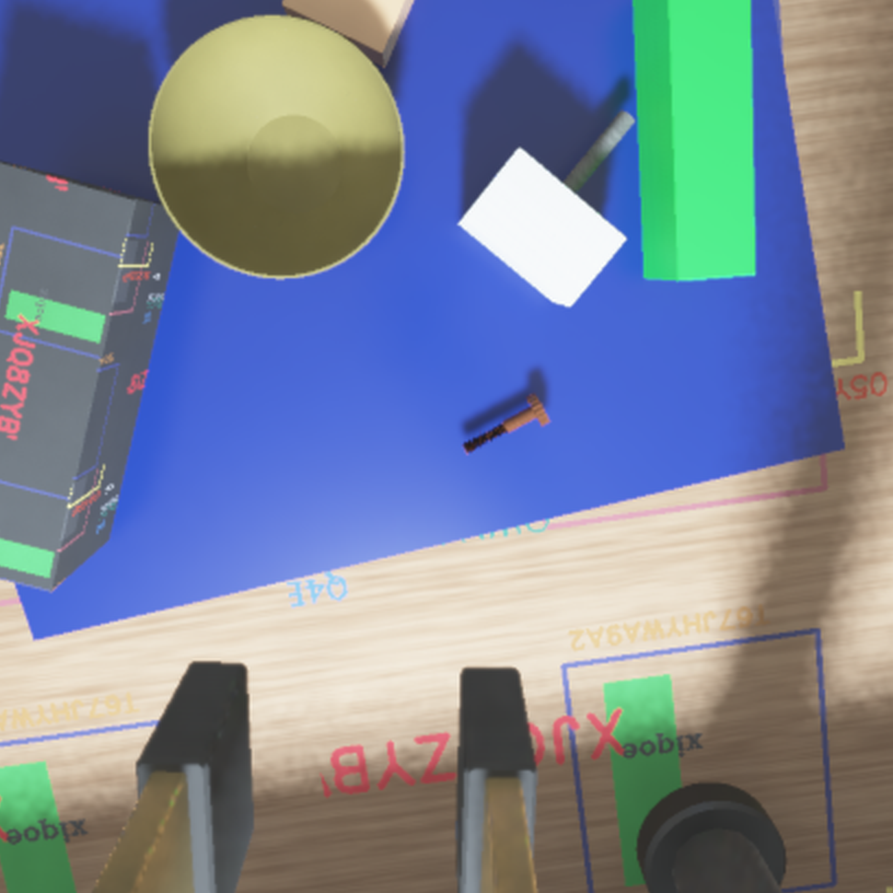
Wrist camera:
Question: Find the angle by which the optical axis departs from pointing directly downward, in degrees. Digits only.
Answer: 14

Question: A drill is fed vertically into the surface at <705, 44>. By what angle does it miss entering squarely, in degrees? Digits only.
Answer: 0

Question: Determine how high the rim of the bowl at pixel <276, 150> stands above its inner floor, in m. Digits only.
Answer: 0.054

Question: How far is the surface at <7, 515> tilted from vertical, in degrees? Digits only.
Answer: 90

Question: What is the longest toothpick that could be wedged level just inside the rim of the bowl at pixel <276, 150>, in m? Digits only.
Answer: 0.121

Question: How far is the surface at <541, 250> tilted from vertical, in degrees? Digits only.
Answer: 90

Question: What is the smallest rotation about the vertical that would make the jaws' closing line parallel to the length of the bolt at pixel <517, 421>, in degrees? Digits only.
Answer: 30

